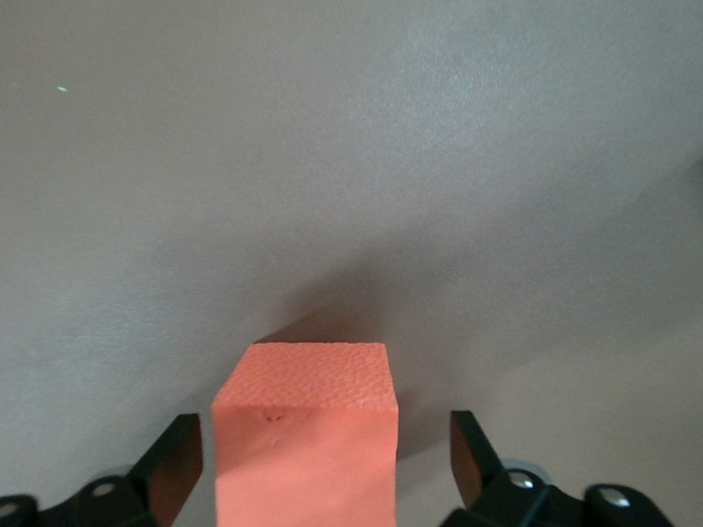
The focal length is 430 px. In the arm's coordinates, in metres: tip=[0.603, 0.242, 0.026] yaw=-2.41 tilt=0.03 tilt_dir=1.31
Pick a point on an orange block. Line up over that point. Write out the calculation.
Orange block: at (304, 433)
Spot straight below the gripper: (326, 419)
Error right in the image ≈ -0.004 m
Error up in the image ≈ 0.012 m, ignoring height (the point only appears below the landing spot because of the viewpoint)
Image right, in the arm's axes = (cos(yaw), sin(yaw)) = (cos(-2.41), sin(-2.41)) = (-0.744, -0.668)
Image up, in the arm's axes = (-sin(yaw), cos(yaw)) = (0.668, -0.744)
Move = error right * image right + error up * image up = -0.004 * (-0.744, -0.668) + 0.012 * (0.668, -0.744) = (0.011, -0.006) m
Goal = tip + move = (0.603, 0.242) + (0.011, -0.006) = (0.614, 0.236) m
Length of the move = sqrt(0.011^2 + (-0.006)^2) = 0.013 m
Lined up already (within 0.02 m)? 0.013 < 0.02, so yes
